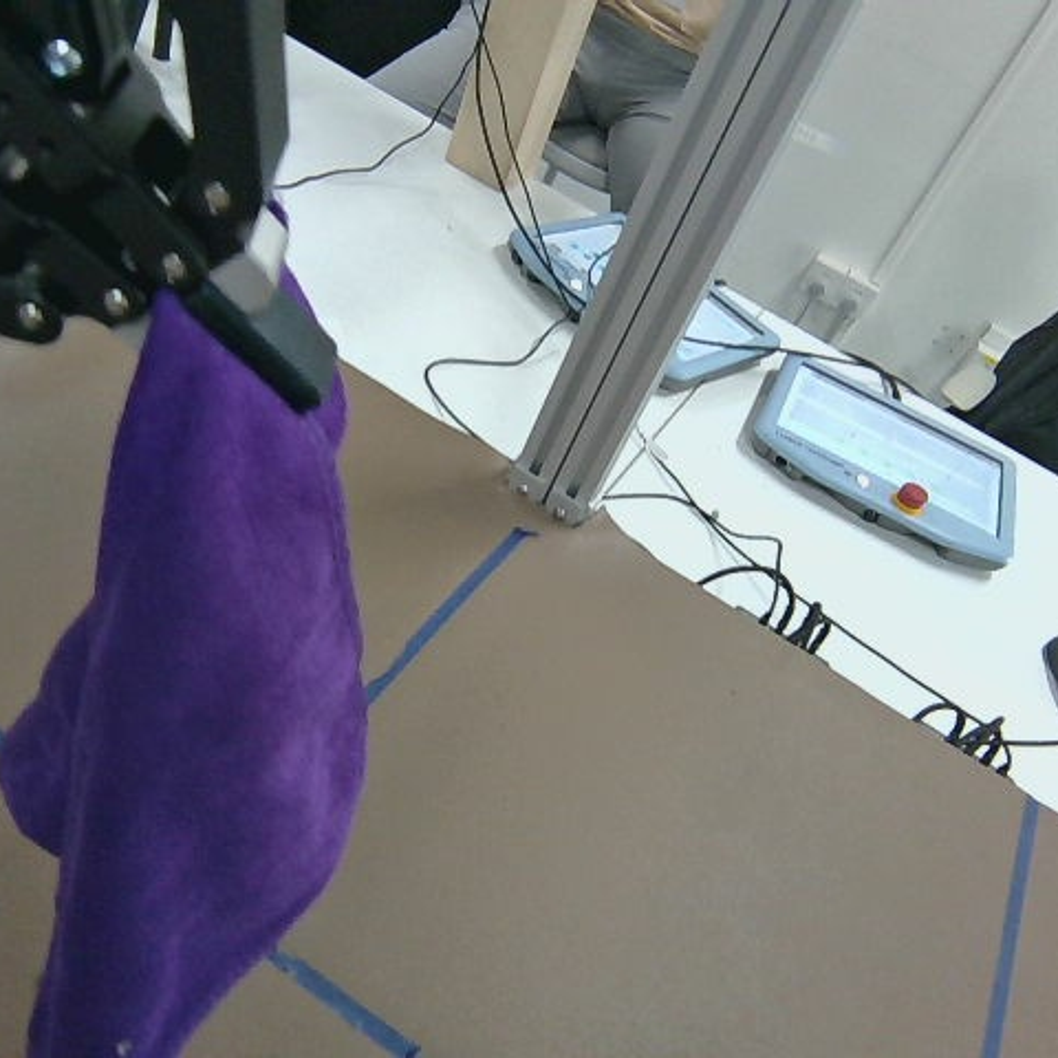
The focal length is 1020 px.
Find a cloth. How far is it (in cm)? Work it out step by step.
Pixel: (184, 759)
Edges: (52, 658), (362, 767)
Apparent span = √((362 - 52)² + (767 - 658)²) = 329 px
True span ≈ 7.1 cm
Distance = focal length · true span / apparent span = 1020 · 7.1 / 329 = 22.0 cm
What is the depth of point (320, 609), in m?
0.220
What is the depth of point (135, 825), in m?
0.202
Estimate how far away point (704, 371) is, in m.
1.139
